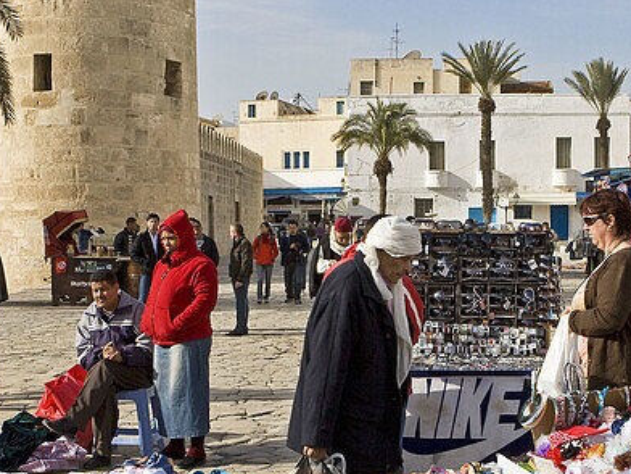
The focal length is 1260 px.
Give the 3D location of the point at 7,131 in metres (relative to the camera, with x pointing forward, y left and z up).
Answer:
(24.69, 6.06, 2.07)

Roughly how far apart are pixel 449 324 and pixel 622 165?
4520 cm

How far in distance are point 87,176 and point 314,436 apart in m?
20.0

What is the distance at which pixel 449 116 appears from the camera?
51.7 m

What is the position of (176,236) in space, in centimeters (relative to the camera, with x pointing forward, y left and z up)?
(763, 84, 1)

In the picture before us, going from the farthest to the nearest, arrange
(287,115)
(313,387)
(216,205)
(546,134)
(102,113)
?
(287,115), (546,134), (216,205), (102,113), (313,387)

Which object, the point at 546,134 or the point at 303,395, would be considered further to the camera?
the point at 546,134

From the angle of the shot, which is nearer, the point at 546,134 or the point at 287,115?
the point at 546,134

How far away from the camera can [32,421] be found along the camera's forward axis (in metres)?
7.82

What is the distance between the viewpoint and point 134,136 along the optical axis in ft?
80.1

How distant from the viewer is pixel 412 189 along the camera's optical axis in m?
51.5

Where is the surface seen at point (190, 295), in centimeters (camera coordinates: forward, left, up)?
(764, 76, -36)

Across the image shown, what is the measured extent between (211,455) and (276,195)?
4925 cm

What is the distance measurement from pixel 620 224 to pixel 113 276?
3.89 m

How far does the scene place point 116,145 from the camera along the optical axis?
954 inches

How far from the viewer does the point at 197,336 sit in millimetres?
7688

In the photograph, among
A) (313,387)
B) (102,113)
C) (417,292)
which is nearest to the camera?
(313,387)

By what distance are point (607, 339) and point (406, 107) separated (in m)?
44.7

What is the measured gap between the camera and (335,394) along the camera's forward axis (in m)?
4.74

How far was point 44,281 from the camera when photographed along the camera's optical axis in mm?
24130

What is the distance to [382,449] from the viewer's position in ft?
16.1

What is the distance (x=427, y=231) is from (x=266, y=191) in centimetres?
4990

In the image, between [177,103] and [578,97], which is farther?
[578,97]
